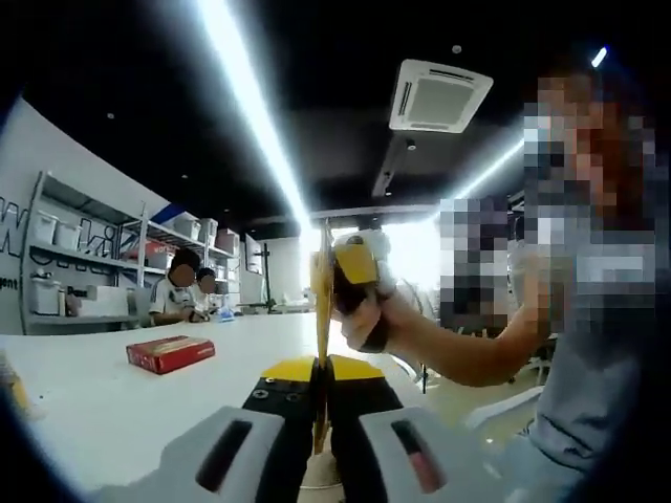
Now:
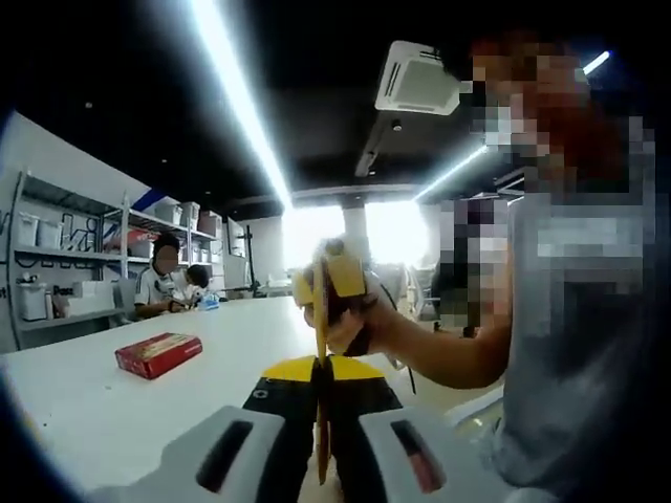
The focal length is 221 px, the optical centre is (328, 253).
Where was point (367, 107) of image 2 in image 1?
[382, 127]
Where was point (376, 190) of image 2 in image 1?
[393, 211]
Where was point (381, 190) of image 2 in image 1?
[397, 211]
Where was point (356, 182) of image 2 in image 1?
[373, 203]
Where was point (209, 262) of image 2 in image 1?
[225, 279]
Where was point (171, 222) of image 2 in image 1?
[189, 237]
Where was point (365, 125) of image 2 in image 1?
[380, 145]
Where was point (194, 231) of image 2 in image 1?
[211, 247]
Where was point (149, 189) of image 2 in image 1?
[168, 203]
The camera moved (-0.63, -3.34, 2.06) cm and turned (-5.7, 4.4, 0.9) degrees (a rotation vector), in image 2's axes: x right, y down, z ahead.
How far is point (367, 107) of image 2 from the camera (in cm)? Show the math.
Same point in image 1: (382, 127)
Lens distortion: too large to triangulate
Estimated depth ≈ 213.6 cm
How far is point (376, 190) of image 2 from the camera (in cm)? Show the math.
Same point in image 1: (393, 211)
Lens distortion: small
With the camera's turn undone = (393, 211) rotated by (5.7, -4.4, -0.9) degrees = (375, 188)
Disparity in y = 188 - 190 = -2 px, too small to triangulate
Estimated depth ≈ 463.6 cm
